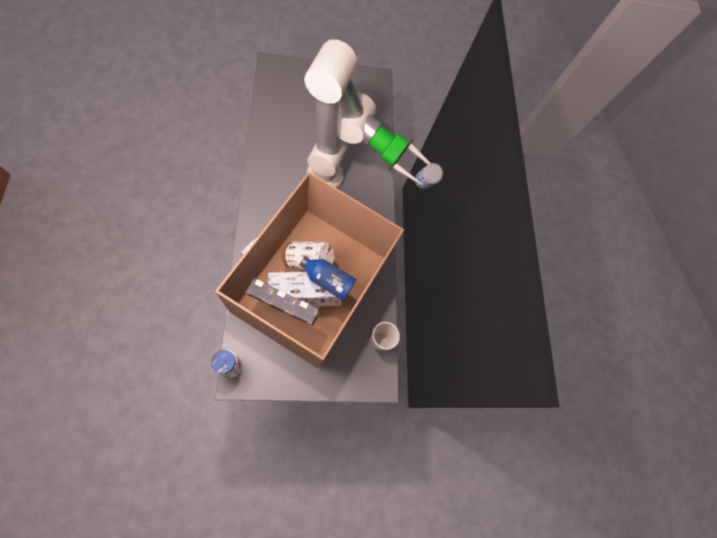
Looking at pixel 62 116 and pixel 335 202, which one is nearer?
pixel 335 202

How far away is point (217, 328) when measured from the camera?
196.8cm

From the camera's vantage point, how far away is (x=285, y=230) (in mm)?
1185

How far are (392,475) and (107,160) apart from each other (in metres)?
2.176

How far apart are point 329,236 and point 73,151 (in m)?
1.766

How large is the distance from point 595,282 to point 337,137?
196.9 cm

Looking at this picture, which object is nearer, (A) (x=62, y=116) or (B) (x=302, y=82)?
(B) (x=302, y=82)

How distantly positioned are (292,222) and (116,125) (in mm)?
1682

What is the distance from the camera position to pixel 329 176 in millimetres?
1222

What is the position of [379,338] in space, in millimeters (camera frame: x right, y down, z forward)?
(62, 204, 1186)

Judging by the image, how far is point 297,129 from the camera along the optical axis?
1384mm

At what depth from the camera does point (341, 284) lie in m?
1.003

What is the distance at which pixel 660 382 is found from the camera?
2215mm

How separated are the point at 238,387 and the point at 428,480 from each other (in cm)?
122.4

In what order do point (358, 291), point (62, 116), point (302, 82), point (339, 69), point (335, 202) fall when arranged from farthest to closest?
point (62, 116) → point (302, 82) → point (358, 291) → point (335, 202) → point (339, 69)

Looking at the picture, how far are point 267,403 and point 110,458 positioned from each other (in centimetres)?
68.2

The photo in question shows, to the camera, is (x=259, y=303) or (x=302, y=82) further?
(x=302, y=82)

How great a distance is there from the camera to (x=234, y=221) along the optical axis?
216.0 cm

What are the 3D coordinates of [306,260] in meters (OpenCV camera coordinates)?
(-0.134, -0.022, 1.030)

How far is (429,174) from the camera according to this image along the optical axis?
1.059 metres

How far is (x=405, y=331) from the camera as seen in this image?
210.0 centimetres

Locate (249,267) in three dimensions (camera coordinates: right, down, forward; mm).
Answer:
(-289, -4, 1068)

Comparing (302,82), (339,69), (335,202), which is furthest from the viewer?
(302,82)
